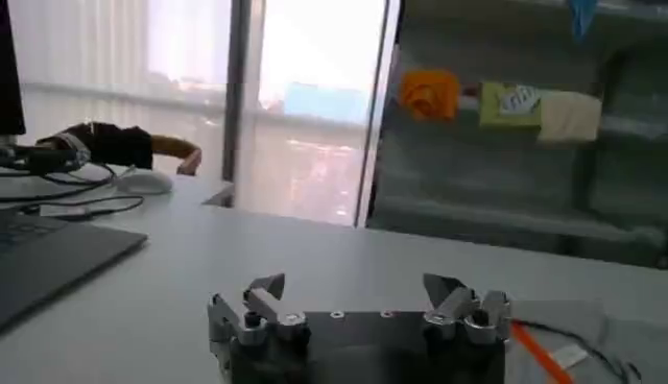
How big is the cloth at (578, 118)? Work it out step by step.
Real span: about 18.9 cm
Edge pixels: (542, 115), (599, 120)
Apparent span = sqrt((599 - 542)^2 + (120 - 115)^2) = 57 px
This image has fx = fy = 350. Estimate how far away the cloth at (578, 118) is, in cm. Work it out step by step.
Distance from the camera = focal length * real span / apparent span = 350 * 18.9 / 57 = 116.1 cm
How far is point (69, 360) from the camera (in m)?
0.250
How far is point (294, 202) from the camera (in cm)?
182.1
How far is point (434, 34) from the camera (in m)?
1.431
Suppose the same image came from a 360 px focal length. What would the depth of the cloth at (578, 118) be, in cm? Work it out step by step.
Distance from the camera = focal length * real span / apparent span = 360 * 18.9 / 57 = 119.4 cm
